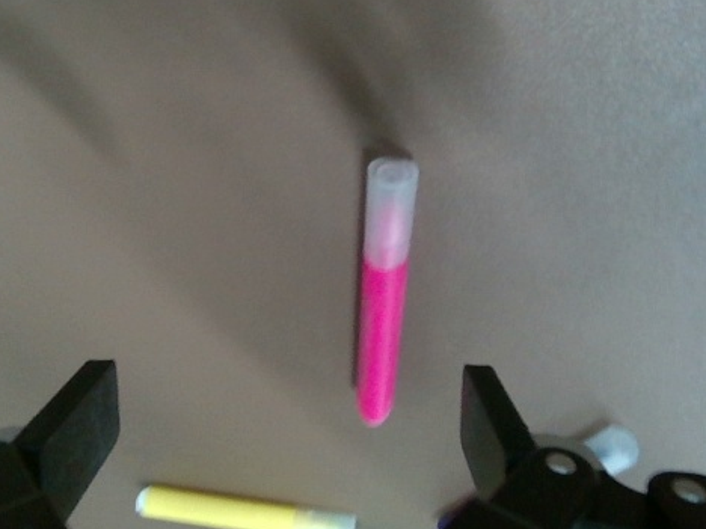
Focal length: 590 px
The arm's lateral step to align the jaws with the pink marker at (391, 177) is 3.0 centimeters right.
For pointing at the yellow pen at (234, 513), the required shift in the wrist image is down.
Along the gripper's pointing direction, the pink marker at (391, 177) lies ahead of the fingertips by 1.8 centimeters.
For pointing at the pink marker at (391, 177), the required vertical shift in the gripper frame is up.
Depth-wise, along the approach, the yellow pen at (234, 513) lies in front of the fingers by 16.0 centimeters.
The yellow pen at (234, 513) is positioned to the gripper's left.
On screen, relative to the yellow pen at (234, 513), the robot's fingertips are higher.
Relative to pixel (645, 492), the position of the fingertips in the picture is higher.
